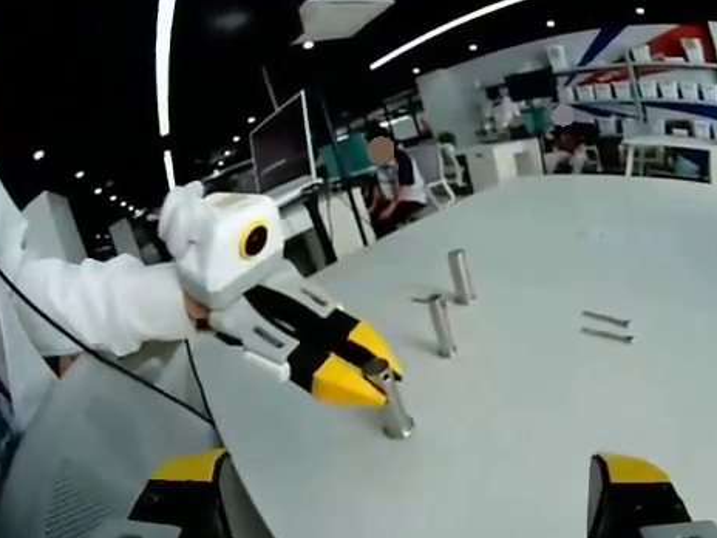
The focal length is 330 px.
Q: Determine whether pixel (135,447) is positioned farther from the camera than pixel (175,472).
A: yes
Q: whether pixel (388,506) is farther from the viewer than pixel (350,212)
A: no
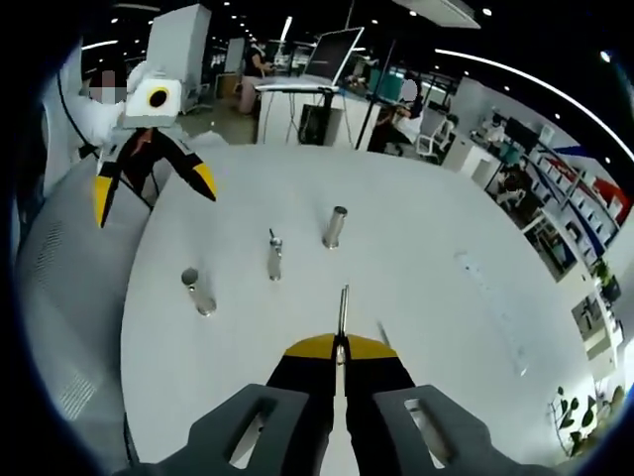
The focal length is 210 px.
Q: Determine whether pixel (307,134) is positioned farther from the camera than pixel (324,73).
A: yes
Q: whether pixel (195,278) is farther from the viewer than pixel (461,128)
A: no
